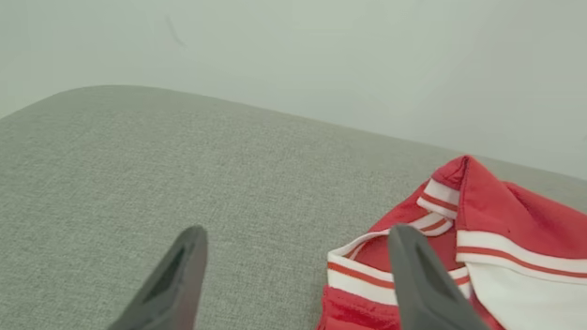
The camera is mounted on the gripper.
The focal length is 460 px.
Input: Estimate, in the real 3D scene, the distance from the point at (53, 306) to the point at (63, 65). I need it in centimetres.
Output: 51.9 cm
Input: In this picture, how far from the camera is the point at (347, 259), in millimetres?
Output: 211 mm
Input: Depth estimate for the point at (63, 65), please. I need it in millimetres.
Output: 631 mm
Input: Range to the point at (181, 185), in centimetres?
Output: 29.4 cm
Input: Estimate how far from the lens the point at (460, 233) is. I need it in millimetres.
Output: 230 mm
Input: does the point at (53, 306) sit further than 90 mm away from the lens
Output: yep
